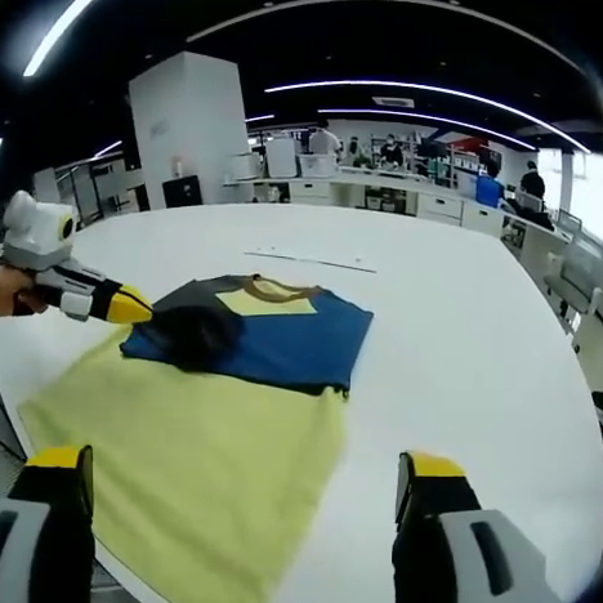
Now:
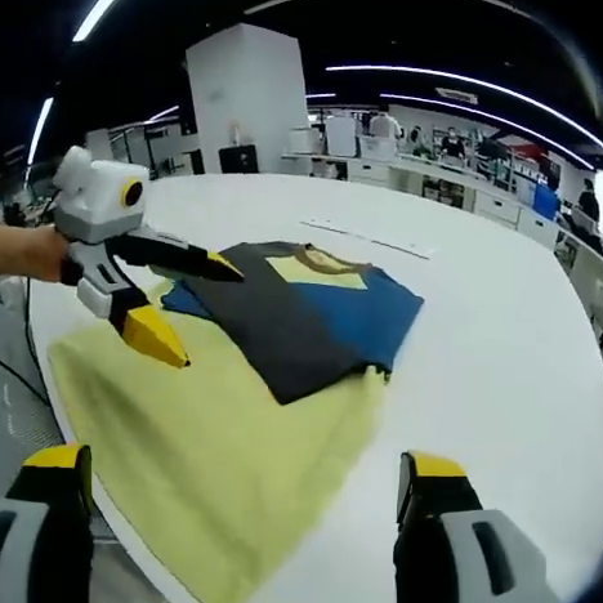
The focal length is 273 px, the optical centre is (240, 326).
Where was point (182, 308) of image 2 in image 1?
[141, 354]
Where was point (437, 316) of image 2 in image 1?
[390, 325]
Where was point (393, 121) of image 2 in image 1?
[332, 136]
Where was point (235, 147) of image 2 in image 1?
[178, 179]
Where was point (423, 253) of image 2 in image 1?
[369, 266]
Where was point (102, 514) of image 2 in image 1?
[99, 561]
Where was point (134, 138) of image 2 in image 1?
[80, 176]
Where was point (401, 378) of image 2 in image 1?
[359, 393]
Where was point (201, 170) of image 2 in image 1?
[146, 206]
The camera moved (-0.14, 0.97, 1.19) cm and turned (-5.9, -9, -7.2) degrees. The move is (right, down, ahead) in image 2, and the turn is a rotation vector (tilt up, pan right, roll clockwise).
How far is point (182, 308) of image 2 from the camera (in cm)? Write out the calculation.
Match in image 1: (141, 354)
Lens distortion: small
Corrected for the turn = (141, 354) rotated by (5.9, 9, 7.2) degrees = (187, 316)
Parallax in y = 316 - 308 = 8 px, too small to triangulate
Depth ≈ 34.7 cm
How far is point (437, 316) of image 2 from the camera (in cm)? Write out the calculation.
Match in image 1: (390, 325)
Lens distortion: too large to triangulate
Depth ≈ 28.4 cm
